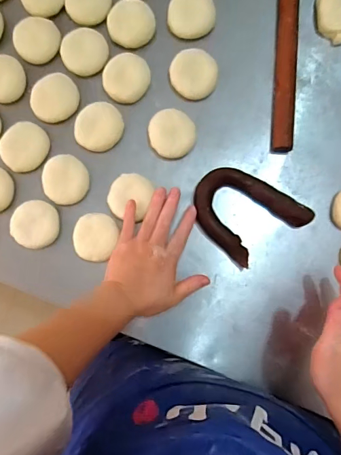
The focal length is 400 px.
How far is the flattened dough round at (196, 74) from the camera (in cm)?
56.4
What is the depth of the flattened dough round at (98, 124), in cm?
56.3
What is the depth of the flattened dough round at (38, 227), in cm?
55.8
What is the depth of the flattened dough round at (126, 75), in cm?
56.8
